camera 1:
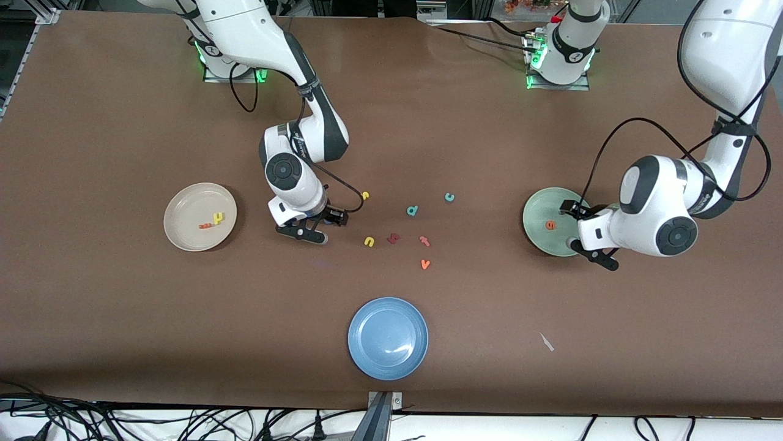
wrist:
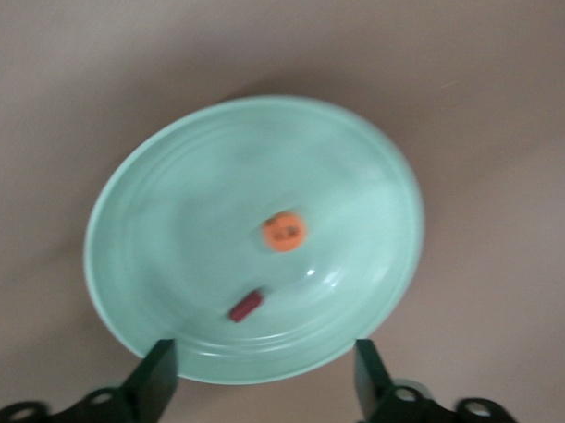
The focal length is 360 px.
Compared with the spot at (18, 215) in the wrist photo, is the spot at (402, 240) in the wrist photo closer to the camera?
no
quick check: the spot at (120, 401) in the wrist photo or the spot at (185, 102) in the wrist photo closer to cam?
the spot at (120, 401) in the wrist photo
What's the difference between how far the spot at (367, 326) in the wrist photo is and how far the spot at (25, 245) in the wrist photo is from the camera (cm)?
5.2 centimeters
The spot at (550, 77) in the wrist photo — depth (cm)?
23.0 centimeters
